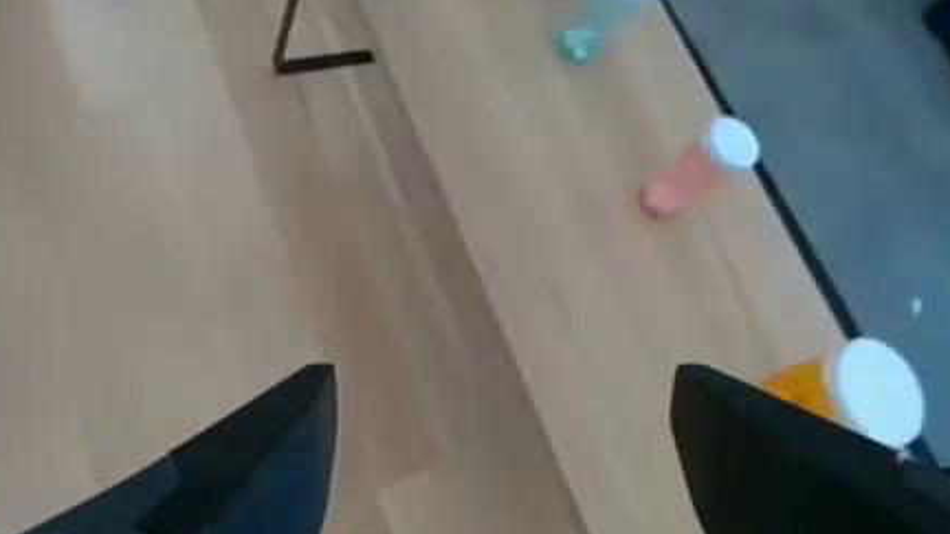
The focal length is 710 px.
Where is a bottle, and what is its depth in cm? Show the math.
Position in the image: (724, 154)
Edge pixels: (649, 214), (748, 130)
Size in pixels = sqrt((748 - 649)^2 + (214 - 130)^2) = 130 px
True size: about 6.3 cm
Distance from the camera = focal length * true size / size in pixels = 710 * 6.3 / 130 = 34.4 cm
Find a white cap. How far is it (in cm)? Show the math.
Position in the image: (871, 381)
Edge pixels: (845, 348), (908, 443)
Size in pixels = sqrt((908 - 845)^2 + (443 - 348)^2) = 114 px
True size: about 4.4 cm
Distance from the camera = focal length * true size / size in pixels = 710 * 4.4 / 114 = 27.4 cm
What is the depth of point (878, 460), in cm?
7.4
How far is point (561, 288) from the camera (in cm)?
33.9
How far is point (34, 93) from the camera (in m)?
0.445
